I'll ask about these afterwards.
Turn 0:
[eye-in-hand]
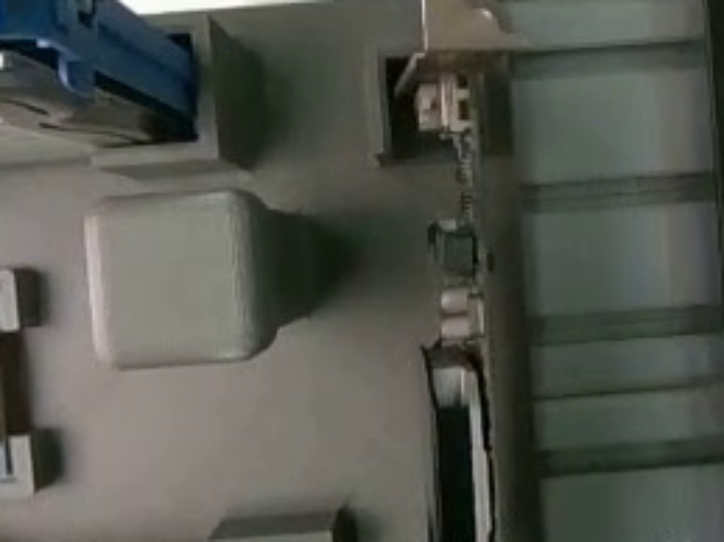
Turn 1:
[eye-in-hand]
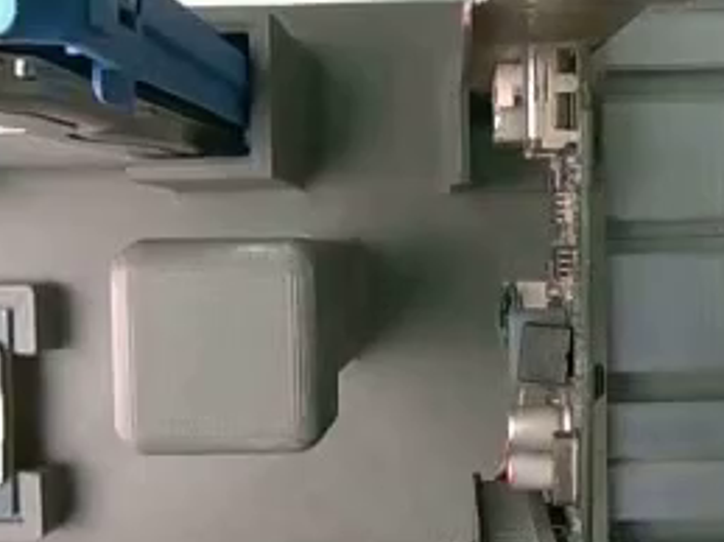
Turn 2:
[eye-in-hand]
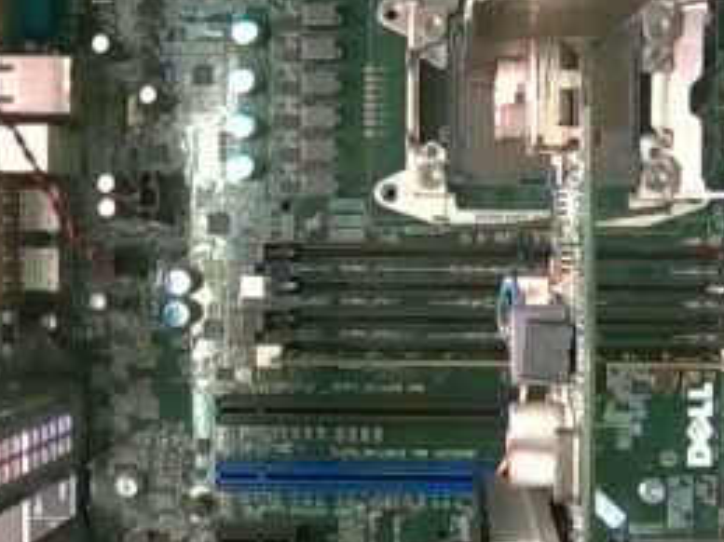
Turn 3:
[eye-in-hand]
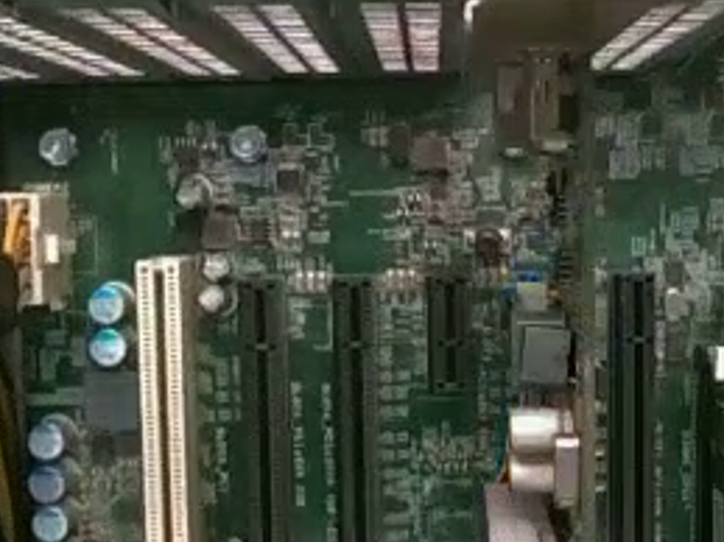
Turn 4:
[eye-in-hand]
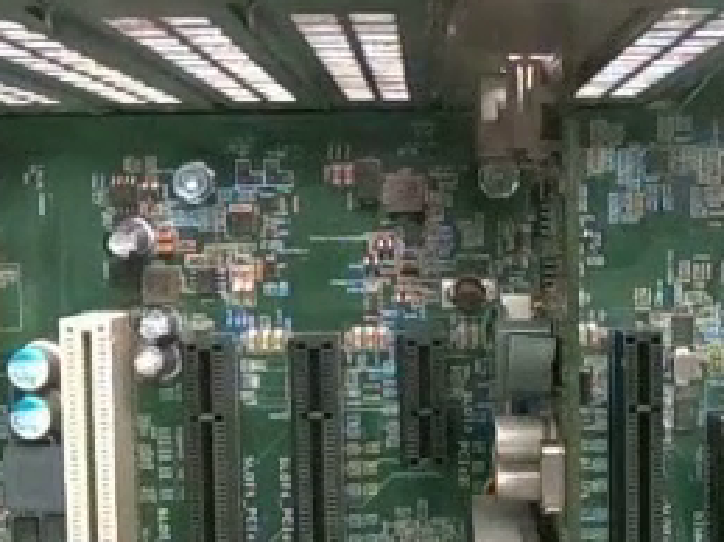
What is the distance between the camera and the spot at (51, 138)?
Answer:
Approximately 218 mm.
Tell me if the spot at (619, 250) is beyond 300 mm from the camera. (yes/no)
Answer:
No.
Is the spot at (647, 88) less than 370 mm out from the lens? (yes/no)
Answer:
Yes.
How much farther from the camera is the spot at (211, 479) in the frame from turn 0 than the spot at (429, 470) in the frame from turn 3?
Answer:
81 mm.
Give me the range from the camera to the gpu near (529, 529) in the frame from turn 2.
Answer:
Approximately 145 mm.
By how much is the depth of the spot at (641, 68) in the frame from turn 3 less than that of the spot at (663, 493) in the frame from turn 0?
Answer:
95 mm.
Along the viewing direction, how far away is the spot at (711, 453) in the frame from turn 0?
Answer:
Approximately 321 mm.
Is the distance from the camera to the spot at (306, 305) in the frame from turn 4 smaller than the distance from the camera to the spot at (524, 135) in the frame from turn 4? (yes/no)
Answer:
No.
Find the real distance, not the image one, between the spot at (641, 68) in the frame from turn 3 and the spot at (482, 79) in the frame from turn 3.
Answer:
Approximately 35 mm.
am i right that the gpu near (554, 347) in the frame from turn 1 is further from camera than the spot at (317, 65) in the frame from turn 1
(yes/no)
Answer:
No.
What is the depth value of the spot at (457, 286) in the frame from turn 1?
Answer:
Approximately 285 mm.
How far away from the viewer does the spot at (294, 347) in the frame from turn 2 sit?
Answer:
Approximately 340 mm.
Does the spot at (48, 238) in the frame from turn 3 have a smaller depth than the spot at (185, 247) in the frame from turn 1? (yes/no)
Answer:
No.
